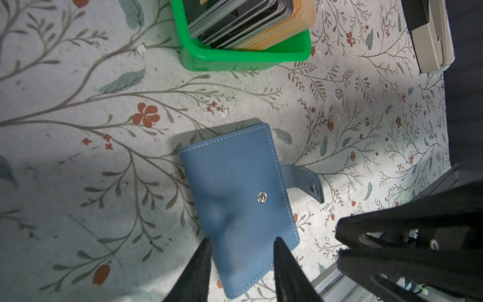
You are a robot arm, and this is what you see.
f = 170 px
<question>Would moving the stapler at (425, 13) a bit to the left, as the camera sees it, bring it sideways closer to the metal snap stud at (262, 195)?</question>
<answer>yes</answer>
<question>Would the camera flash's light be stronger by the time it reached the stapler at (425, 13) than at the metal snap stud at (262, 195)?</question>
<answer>no</answer>
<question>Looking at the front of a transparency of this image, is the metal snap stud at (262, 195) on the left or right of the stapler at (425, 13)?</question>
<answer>left</answer>
